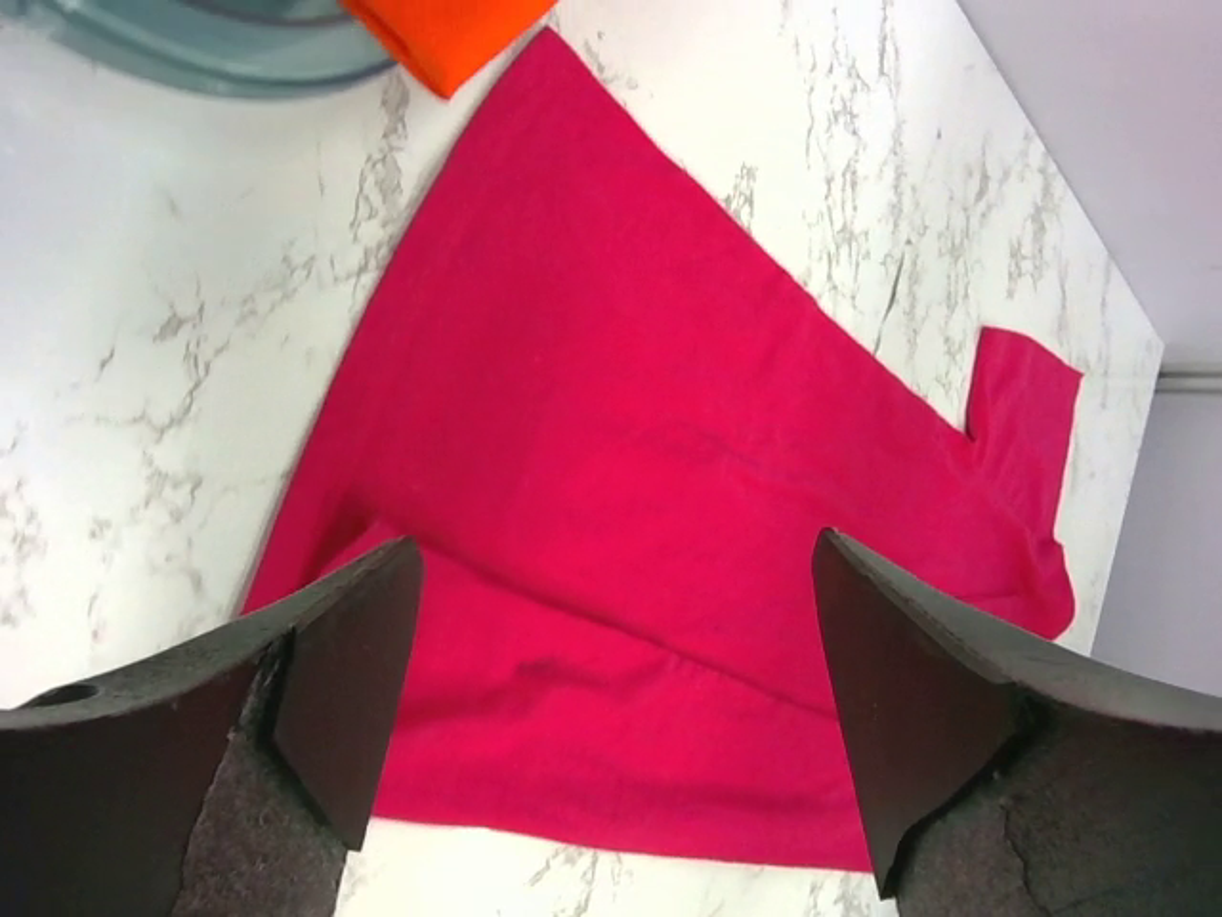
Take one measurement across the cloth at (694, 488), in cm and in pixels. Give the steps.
Physical size ≈ 32.9 cm
Endpoints: (479, 824), (812, 305)
Size in pixels = √((812 - 479)² + (824 - 305)²) = 617 px
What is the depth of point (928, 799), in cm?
9.4
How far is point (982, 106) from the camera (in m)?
0.550
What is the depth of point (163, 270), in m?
0.244
